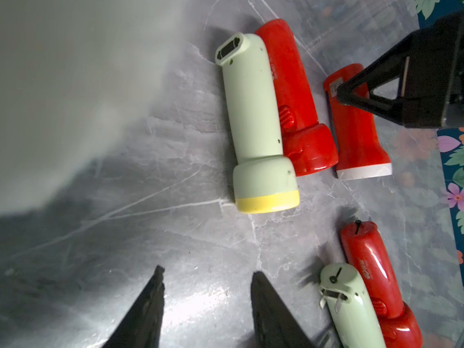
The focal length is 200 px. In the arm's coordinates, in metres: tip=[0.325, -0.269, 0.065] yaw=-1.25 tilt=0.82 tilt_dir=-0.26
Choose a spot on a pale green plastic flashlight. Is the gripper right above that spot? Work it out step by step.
Pale green plastic flashlight: pixel (265, 178)
Spot straight below the gripper: (175, 259)
Error right in the image ≈ 0.045 m
Error up in the image ≈ 0.049 m
Image right, in the arm's axes = (cos(yaw), sin(yaw)) = (cos(-1.25), sin(-1.25)) = (0.315, -0.949)
Image up, in the arm's axes = (-sin(yaw), cos(yaw)) = (0.949, 0.315)
Move = error right * image right + error up * image up = 0.045 * (0.315, -0.949) + 0.049 * (0.949, 0.315) = (0.061, -0.027) m
Target = tip + move = (0.325, -0.269) + (0.061, -0.027) = (0.386, -0.296) m
Length of the move = sqrt(0.061^2 + (-0.027)^2) = 0.067 m
Lined up (within 0.02 m)? 0.067 >= 0.02, so no
